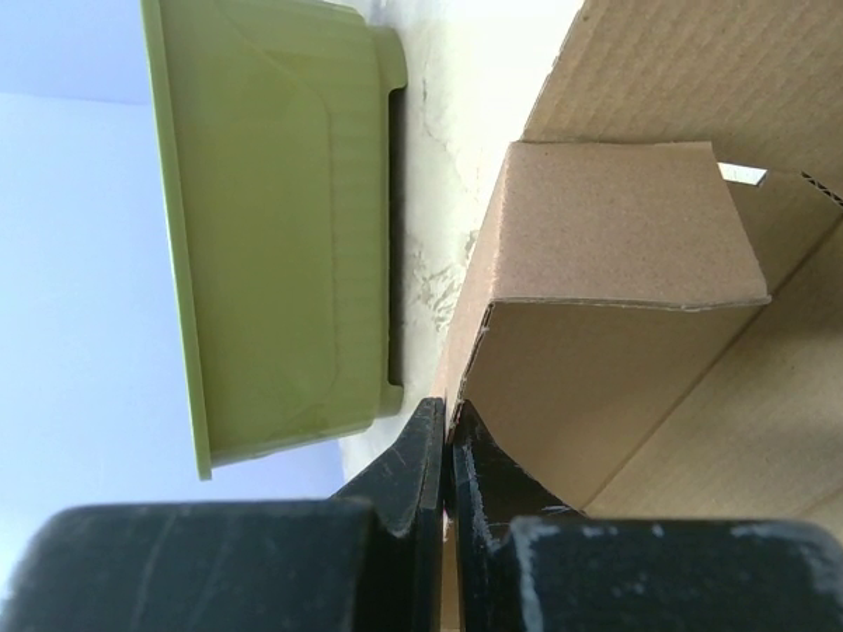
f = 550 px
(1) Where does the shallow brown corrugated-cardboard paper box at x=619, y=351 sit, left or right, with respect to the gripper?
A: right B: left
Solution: A
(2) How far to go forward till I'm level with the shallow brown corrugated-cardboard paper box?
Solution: 0.7in.
